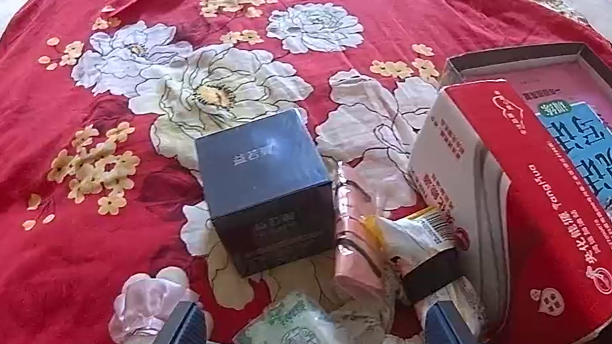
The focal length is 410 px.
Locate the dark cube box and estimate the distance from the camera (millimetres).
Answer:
(266,182), 239 mm
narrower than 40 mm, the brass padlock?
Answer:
There isn't a brass padlock in this view.
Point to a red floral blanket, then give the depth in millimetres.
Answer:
(56,269), 259 mm
